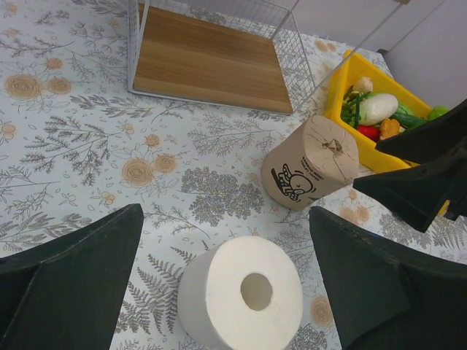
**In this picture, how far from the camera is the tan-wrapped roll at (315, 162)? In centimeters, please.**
36.9 cm, roughly.

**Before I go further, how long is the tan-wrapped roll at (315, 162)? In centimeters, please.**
I'd put the tan-wrapped roll at (315, 162) at 14.8 cm.

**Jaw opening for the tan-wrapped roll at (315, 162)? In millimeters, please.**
98 mm

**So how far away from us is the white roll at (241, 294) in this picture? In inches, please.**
About 10.5 in.

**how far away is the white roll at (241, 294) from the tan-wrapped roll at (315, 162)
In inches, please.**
Estimated: 7.6 in.

